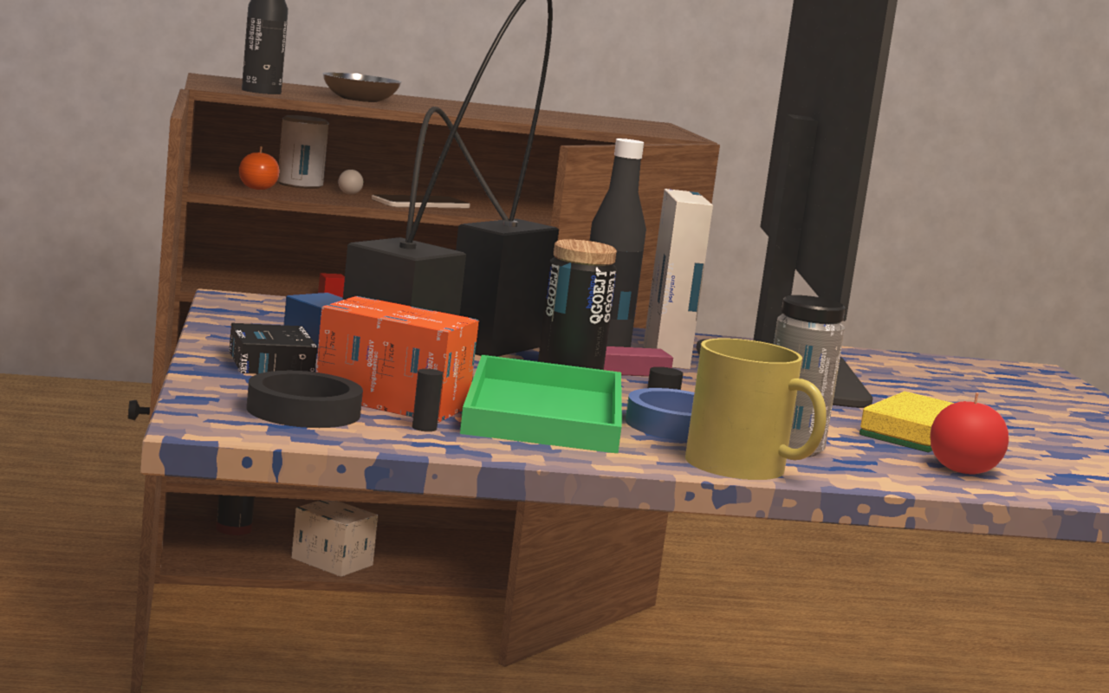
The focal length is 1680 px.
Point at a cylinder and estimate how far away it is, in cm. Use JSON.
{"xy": [427, 399], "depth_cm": 144.9}
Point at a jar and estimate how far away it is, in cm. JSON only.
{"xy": [578, 304], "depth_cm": 166.7}
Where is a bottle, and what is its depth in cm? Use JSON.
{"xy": [623, 235], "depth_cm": 180.8}
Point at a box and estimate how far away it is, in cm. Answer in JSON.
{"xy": [677, 275], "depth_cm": 179.0}
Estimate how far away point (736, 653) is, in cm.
267.9
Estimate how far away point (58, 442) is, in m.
3.323
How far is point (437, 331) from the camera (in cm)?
147.2
